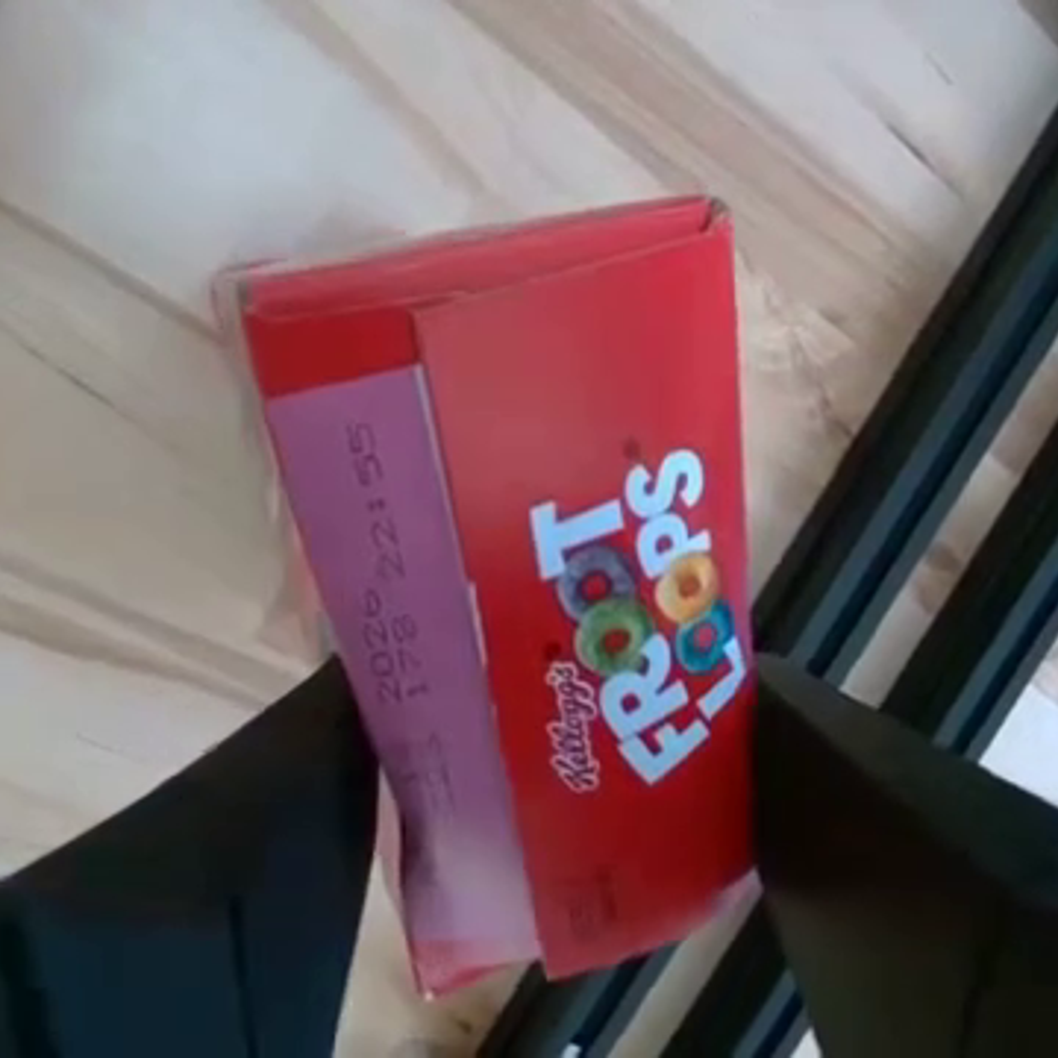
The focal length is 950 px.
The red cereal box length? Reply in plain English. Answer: About 7.1 centimetres, I think.
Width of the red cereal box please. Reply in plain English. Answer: Probably around 3.8 centimetres.
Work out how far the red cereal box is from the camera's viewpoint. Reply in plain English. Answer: The red cereal box sits about 8.1 centimetres away.
